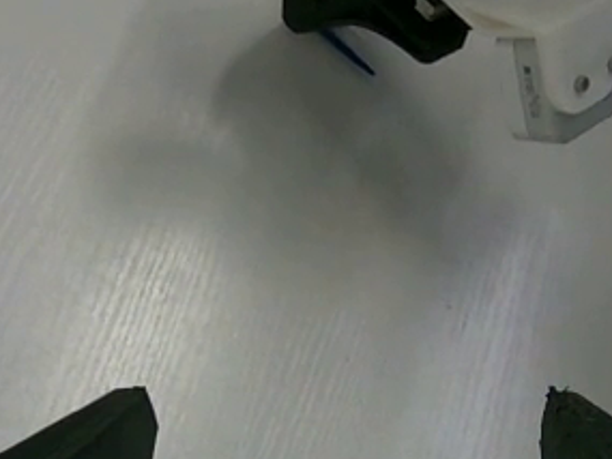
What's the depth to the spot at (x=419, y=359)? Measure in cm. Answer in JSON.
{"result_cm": 37.5}
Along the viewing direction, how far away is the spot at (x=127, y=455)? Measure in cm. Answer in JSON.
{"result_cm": 14.0}
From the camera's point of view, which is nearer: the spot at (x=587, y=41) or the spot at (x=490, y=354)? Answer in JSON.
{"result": "spot at (x=587, y=41)"}
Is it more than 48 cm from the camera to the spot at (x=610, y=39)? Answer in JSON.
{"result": false}
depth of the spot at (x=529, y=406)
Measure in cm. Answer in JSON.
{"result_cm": 37.9}
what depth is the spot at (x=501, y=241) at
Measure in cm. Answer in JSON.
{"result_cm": 40.9}
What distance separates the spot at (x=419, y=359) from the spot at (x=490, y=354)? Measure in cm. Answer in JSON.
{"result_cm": 3.6}
